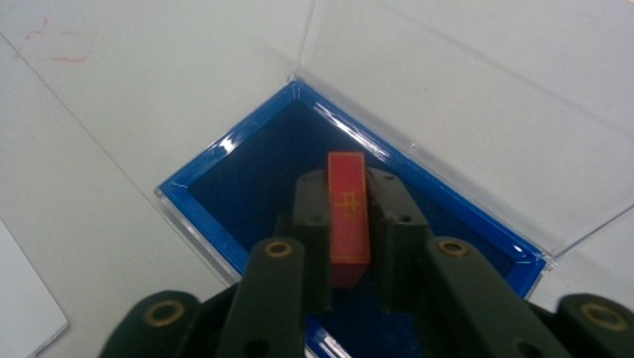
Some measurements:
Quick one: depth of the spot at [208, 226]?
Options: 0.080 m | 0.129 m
0.129 m

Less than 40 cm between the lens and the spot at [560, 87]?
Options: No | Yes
Yes

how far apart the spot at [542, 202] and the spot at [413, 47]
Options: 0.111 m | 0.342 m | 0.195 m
0.111 m

